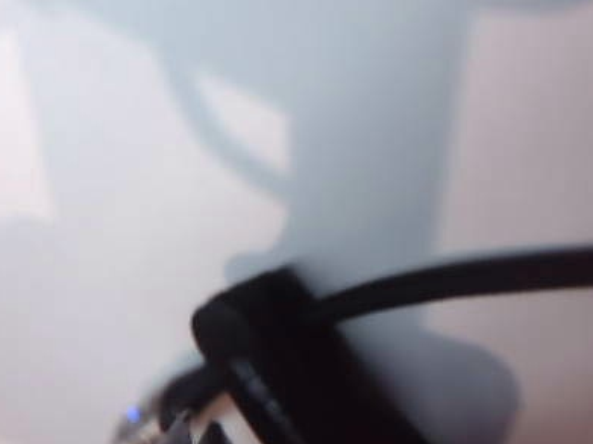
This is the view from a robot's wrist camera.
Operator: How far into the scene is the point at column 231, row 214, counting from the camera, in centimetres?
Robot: 9.1
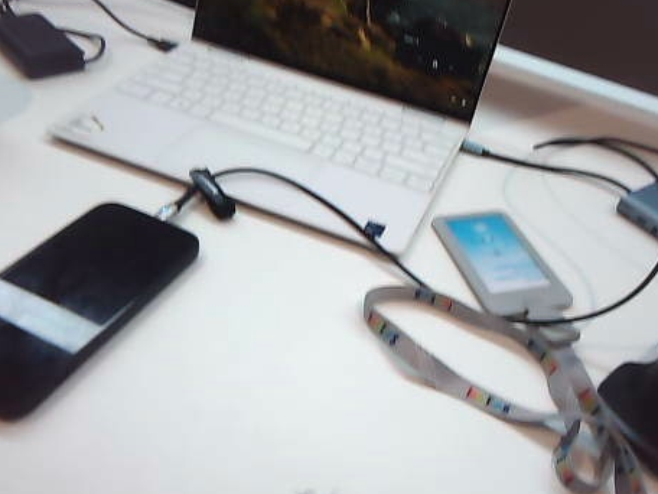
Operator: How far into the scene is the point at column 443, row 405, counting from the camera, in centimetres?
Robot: 37.2
